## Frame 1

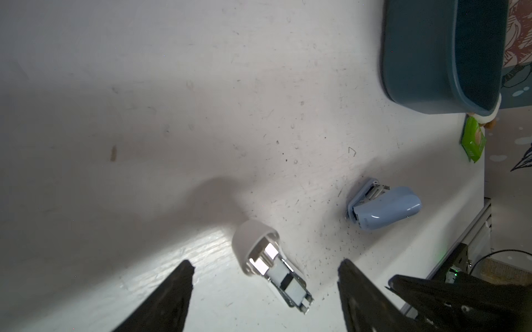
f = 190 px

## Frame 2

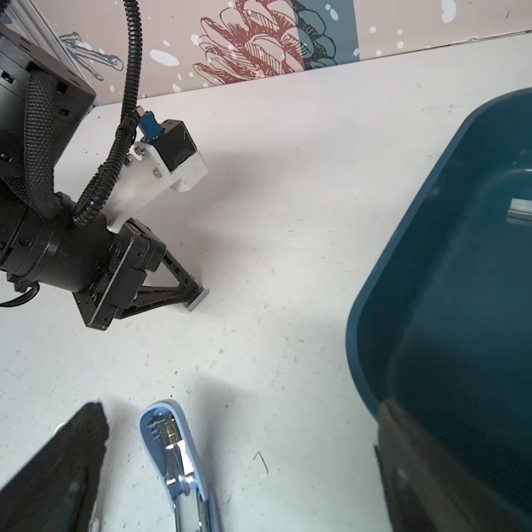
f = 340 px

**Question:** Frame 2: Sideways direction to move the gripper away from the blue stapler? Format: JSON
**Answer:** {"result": "right"}

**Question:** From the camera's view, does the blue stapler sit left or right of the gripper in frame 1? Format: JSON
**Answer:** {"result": "right"}

